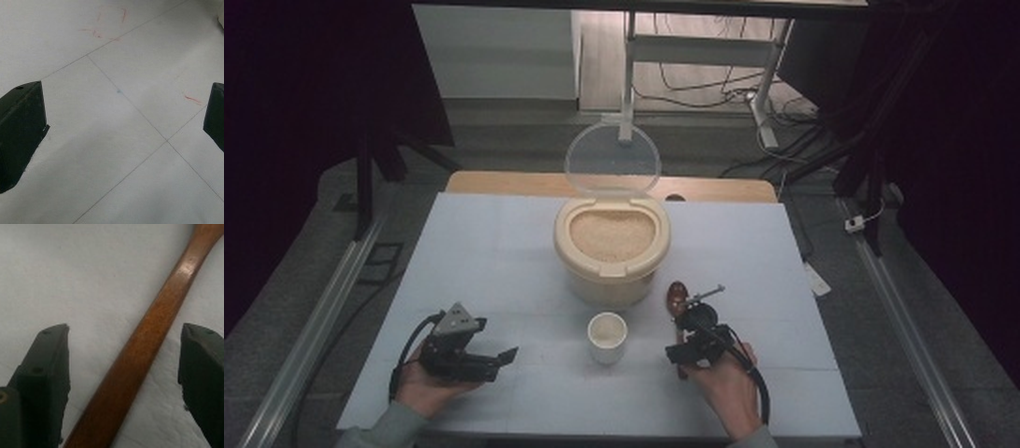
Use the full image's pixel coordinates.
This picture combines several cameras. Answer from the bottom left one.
Distance between the wooden spoon at x=165, y=311 and pixel x=186, y=357 please
(in m) Round it.
0.03 m
How far is pixel x=186, y=357 from where the picture was taken? (in m) Round it.
0.09 m
From where this photo was taken, how far away is pixel x=58, y=439? (in m) Round it.
0.08 m
Estimate the camera's range to the wooden spoon at x=165, y=311. (in m) Round it.
0.11 m
Find out if pixel x=15, y=295 is farther than 0.2 m from the camera
no
From the camera, how far is pixel x=99, y=315? (in m) Round it.
0.12 m
nearer the camera? pixel x=197, y=361 or pixel x=128, y=399
pixel x=197, y=361
